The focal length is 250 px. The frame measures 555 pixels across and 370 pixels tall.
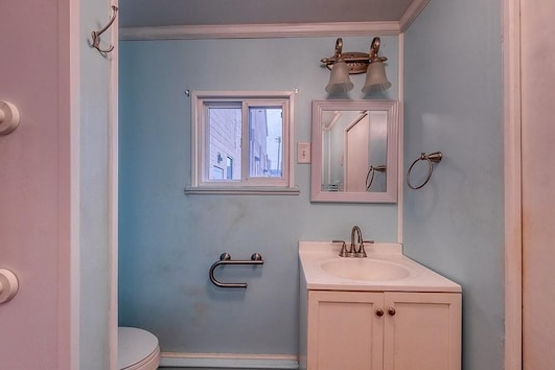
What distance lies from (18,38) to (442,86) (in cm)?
144

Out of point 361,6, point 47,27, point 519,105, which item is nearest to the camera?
point 47,27

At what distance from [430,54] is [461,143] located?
0.52 meters

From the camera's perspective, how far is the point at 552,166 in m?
0.70

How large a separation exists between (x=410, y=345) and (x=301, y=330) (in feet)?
1.61

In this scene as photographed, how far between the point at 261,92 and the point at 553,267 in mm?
1435

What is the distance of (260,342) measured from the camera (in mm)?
1510

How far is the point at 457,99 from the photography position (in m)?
1.05

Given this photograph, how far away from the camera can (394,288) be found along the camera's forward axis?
0.96 meters

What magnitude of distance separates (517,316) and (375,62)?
126cm

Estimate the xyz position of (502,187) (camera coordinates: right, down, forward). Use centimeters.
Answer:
(72, 1, 82)

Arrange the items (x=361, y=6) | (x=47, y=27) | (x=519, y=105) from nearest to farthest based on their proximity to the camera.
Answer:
(x=47, y=27) → (x=519, y=105) → (x=361, y=6)

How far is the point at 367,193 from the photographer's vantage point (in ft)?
4.98

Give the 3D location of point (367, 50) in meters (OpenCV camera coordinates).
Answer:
(0.54, -0.80, 1.53)

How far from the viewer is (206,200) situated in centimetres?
154

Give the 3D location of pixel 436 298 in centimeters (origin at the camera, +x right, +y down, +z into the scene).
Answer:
(61, 44, 96)

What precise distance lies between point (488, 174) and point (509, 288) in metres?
0.37

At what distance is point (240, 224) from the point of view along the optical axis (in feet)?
5.06

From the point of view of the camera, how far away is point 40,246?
53 cm

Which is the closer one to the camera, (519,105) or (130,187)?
(519,105)

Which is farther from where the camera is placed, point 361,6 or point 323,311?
point 361,6

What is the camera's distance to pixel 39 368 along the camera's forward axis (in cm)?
53
